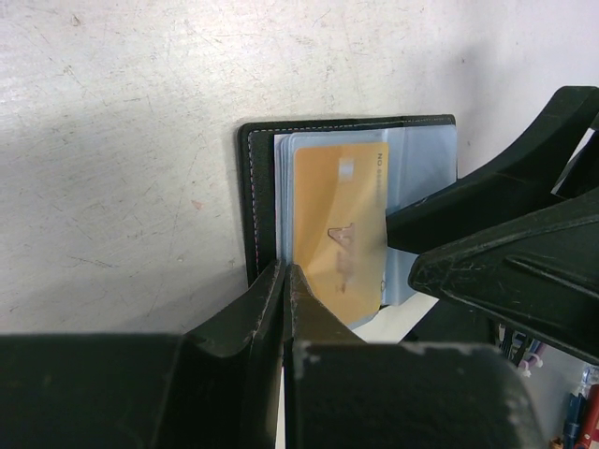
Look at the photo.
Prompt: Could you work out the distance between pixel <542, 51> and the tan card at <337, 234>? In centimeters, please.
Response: 29.4 cm

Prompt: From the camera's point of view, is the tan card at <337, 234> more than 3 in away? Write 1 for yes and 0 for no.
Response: 1

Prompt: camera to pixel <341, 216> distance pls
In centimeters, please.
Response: 16.1 cm

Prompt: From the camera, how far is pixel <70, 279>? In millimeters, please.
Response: 106 mm

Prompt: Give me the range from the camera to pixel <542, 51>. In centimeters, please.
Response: 31.6 cm

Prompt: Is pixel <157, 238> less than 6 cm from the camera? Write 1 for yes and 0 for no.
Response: 0

